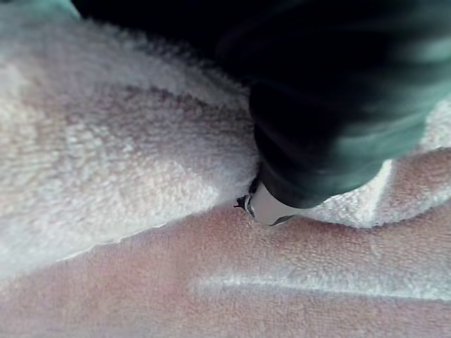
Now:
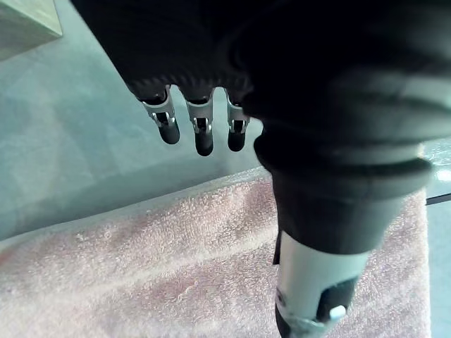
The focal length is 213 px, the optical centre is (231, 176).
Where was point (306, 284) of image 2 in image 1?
moved
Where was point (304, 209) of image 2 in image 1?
on the gripper
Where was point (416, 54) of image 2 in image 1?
on the gripper
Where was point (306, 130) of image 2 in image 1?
on the gripper
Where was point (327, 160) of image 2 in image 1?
on the gripper
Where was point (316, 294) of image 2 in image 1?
moved
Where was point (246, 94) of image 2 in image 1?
on the gripper
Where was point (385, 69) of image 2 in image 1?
on the gripper
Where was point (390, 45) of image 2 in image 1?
on the gripper
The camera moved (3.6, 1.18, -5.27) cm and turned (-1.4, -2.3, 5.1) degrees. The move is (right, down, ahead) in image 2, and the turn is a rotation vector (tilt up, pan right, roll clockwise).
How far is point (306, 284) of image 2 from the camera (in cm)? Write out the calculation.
Same point in image 1: it moved, so can't triangulate
Depth ≈ 7.5 cm
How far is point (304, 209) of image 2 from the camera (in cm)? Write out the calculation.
Same point in image 1: it moves with the camera, so can't triangulate
Depth ≈ 6.5 cm
